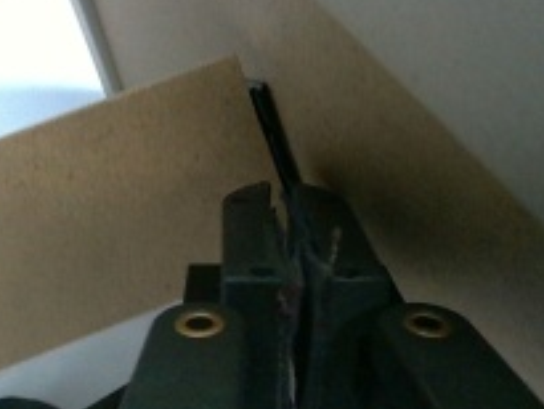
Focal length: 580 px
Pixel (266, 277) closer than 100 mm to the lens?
Yep.

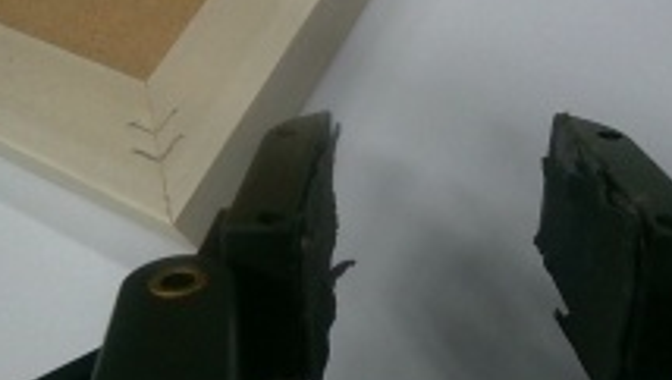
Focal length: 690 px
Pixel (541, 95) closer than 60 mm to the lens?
Nope.

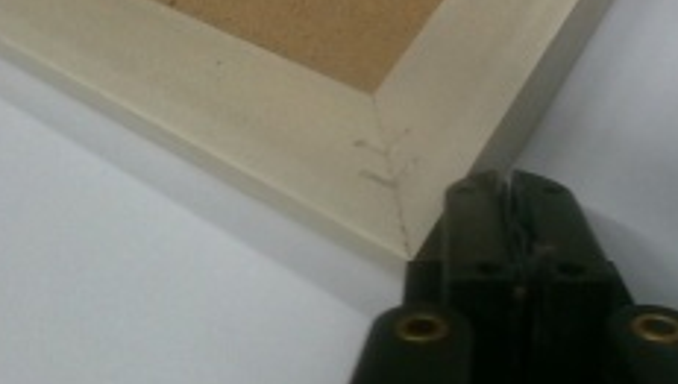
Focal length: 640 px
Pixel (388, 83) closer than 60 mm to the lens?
Nope.

